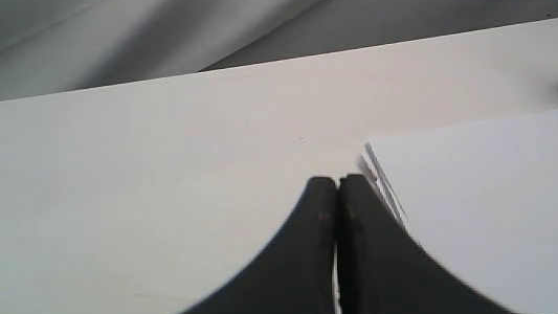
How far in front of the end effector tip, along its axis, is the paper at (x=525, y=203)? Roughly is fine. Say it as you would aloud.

Twenty-six centimetres.

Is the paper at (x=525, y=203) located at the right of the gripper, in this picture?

Yes.

